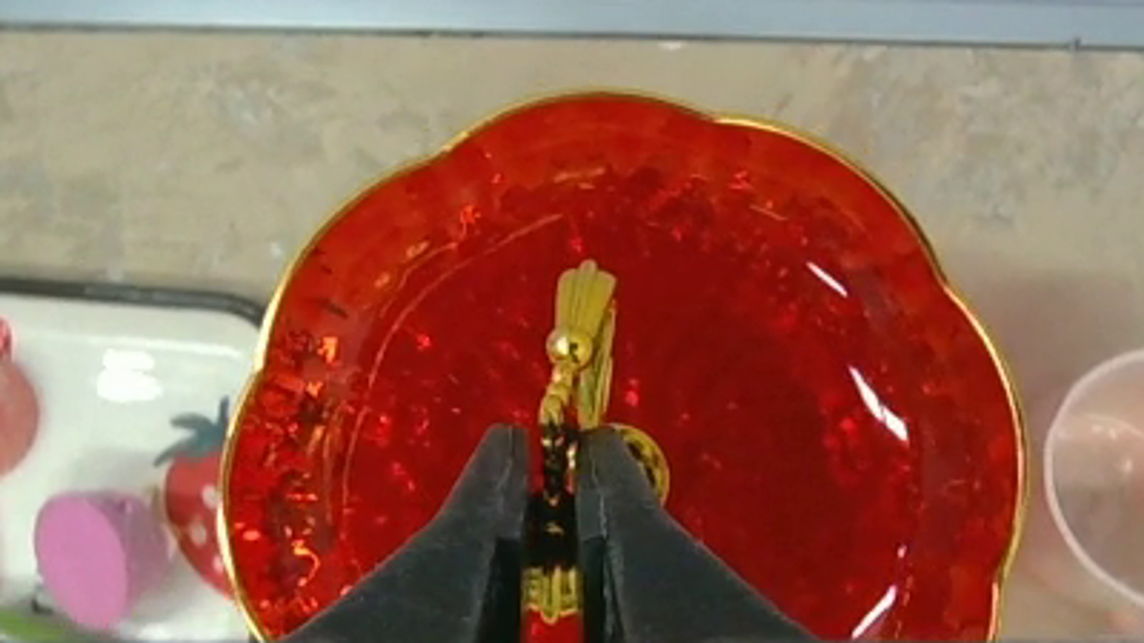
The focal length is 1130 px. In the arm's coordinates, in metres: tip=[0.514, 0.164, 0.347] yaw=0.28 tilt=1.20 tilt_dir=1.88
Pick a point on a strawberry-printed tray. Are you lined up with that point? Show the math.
Strawberry-printed tray: pixel (138, 370)
Spot straight below the gripper: (635, 607)
Offset right in the image ≈ -0.218 m
Offset up in the image ≈ 0.104 m
Image right, in the arm's axes = (cos(yaw), sin(yaw)) = (cos(0.28), sin(0.28)) = (0.961, 0.276)
Image up, in the arm's axes = (-sin(yaw), cos(yaw)) = (-0.276, 0.961)
Move = offset right · image right + offset up · image up = -0.218 · (0.961, 0.276) + 0.104 · (-0.276, 0.961) = (-0.238, 0.040) m
New position = tip + move = (0.514, 0.164) + (-0.238, 0.040) = (0.276, 0.204) m
Distance to move = √((-0.238)² + 0.040²) = 0.241 m
Lined up (within 0.02 m)? 0.241 ≥ 0.02, so no
